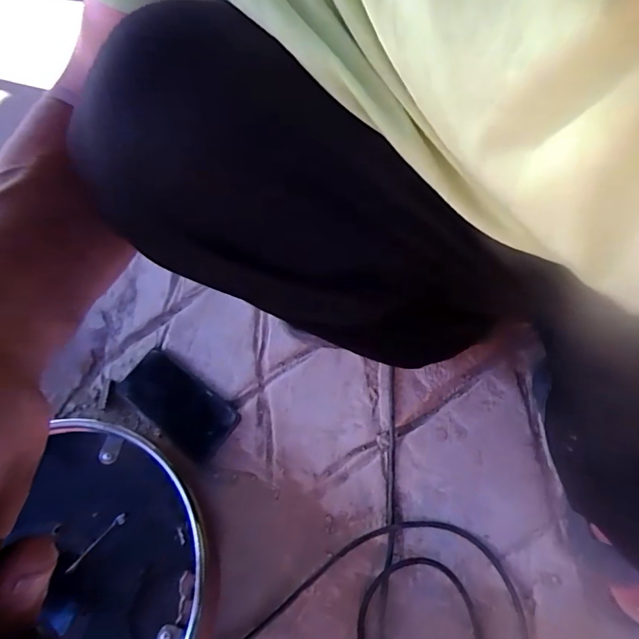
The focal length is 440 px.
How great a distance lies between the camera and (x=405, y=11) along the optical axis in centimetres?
17.7

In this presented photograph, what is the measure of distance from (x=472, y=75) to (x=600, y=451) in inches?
14.78

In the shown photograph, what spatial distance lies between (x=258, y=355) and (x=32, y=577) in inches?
18.71

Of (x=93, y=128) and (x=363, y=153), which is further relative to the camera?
(x=363, y=153)

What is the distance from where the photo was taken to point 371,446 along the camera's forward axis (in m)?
0.544

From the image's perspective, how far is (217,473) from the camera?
546mm

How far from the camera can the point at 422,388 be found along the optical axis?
0.558 metres

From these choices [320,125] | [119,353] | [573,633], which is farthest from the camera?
[119,353]

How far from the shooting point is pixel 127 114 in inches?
11.19

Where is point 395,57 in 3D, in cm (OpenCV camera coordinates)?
(3.3, -11.5, 19.3)

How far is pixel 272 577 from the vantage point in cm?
48.6

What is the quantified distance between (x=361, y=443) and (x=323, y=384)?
0.289ft

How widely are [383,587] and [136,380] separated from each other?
394mm

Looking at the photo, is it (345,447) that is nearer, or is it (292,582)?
(292,582)

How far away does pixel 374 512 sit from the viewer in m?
0.517

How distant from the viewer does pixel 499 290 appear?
1.373 ft

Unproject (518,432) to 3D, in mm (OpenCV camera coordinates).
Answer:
(241, 137, 535)

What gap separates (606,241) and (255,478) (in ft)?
1.562

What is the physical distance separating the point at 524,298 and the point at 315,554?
13.98 inches

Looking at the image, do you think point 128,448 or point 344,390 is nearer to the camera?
point 128,448

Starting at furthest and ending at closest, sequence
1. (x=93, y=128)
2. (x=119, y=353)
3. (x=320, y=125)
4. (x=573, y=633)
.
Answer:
(x=119, y=353)
(x=573, y=633)
(x=320, y=125)
(x=93, y=128)

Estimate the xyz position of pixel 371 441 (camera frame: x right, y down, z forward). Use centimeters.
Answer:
(6.4, 15.1, 54.8)

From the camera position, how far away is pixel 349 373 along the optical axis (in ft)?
1.904
